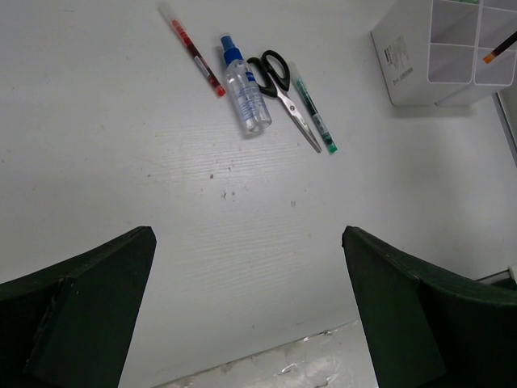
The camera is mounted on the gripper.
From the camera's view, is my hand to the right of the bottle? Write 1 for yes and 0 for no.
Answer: 1
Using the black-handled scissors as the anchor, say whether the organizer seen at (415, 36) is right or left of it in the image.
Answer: right
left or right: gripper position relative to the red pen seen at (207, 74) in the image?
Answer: right
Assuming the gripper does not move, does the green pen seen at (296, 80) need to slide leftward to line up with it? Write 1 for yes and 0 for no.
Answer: 1
